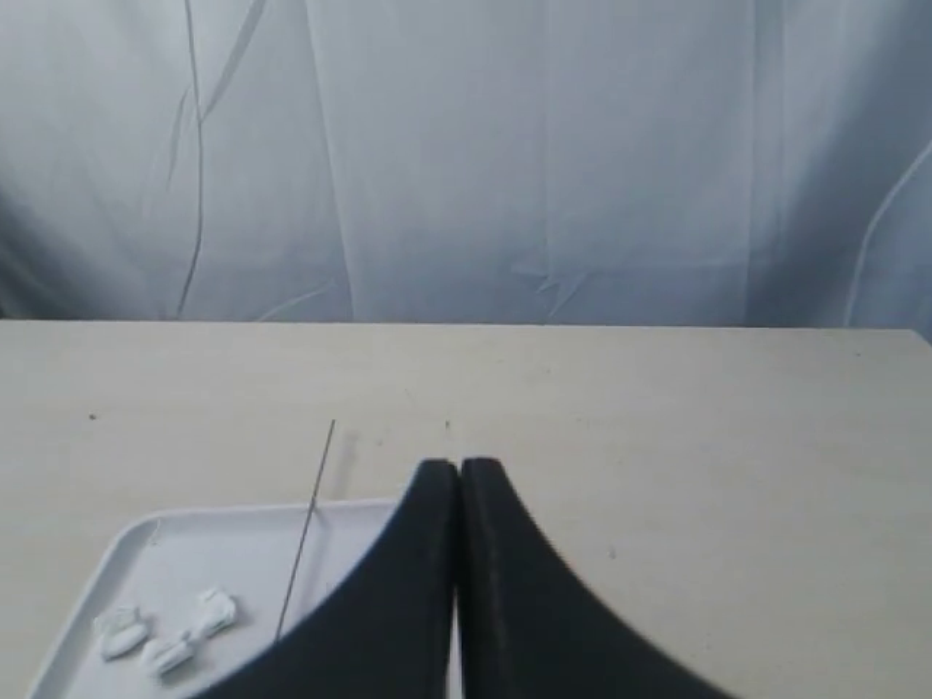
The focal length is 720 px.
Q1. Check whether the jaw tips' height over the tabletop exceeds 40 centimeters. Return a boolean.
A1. False

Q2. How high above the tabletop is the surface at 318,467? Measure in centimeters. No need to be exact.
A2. It's 0 centimeters up.

